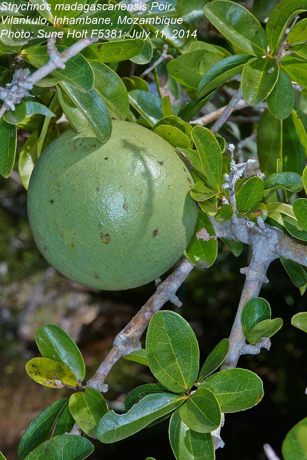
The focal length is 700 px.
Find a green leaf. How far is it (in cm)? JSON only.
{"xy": [136, 416], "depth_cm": 35.5}
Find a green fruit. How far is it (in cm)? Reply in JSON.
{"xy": [112, 207], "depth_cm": 36.3}
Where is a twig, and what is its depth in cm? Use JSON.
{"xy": [158, 61], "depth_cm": 48.3}
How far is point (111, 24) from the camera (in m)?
0.344
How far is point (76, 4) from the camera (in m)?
0.344
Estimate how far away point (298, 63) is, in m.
0.423
